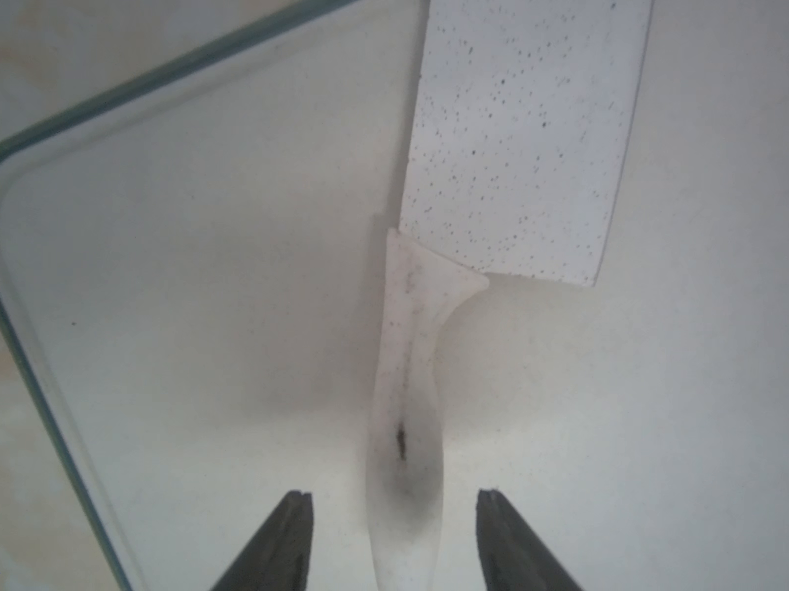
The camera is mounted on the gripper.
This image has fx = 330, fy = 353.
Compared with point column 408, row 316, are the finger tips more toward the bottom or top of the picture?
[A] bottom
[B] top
[A]
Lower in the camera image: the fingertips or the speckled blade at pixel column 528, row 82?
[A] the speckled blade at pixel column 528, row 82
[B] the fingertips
[B]
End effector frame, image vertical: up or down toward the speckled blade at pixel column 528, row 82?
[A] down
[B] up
[B]
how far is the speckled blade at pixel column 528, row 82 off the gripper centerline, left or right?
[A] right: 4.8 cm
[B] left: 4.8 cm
[A]
